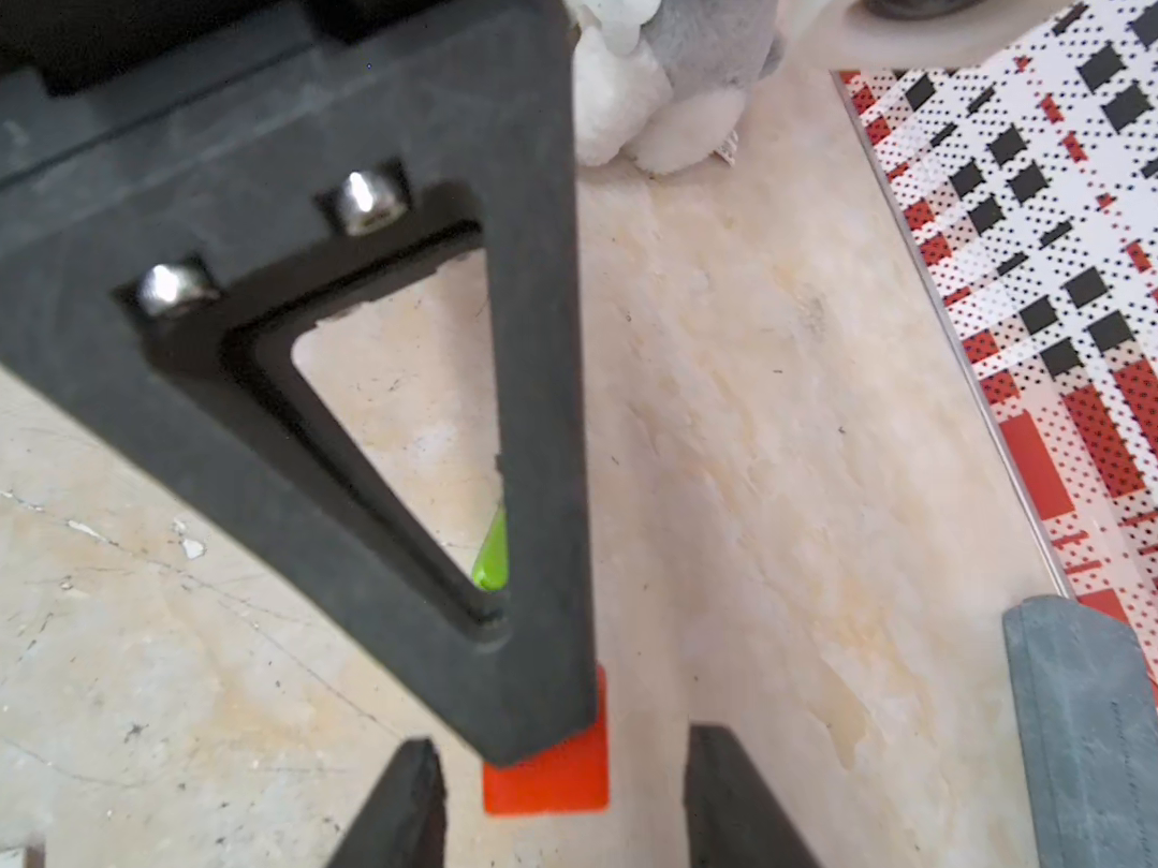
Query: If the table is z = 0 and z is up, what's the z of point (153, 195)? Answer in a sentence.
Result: Its height is 207mm.
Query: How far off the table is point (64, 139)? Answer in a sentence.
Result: Its height is 206mm.
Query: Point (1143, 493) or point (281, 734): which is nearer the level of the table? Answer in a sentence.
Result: It's point (281, 734).
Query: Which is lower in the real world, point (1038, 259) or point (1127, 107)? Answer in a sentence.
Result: It's point (1038, 259).
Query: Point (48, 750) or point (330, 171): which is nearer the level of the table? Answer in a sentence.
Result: It's point (48, 750).
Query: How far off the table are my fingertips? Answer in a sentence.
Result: The tips are 172mm up.
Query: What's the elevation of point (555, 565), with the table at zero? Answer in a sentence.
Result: It's 194mm up.
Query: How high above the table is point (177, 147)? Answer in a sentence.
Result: Its height is 209mm.
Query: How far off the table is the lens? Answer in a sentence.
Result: It's 269mm up.
